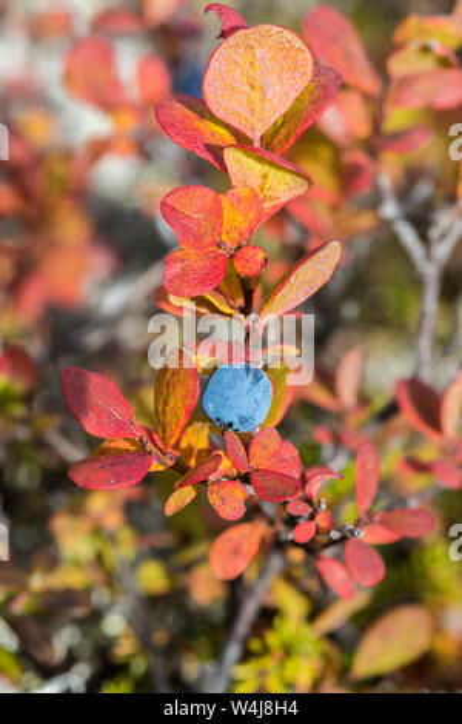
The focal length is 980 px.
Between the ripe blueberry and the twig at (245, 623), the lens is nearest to the ripe blueberry.
